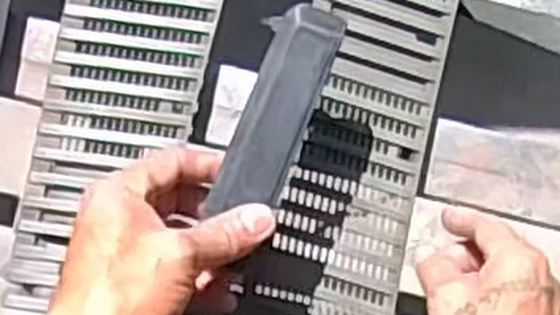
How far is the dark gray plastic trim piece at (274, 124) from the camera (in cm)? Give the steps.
Edges: (311, 4), (243, 205)
Actual size ≈ 11.4 cm
Apparent size = √((311 - 243)² + (205 - 4)²) = 212 px
Focal length ≈ 990 px
Depth = focal length · actual size / apparent size = 990 · 11.4 / 212 = 53.2 cm
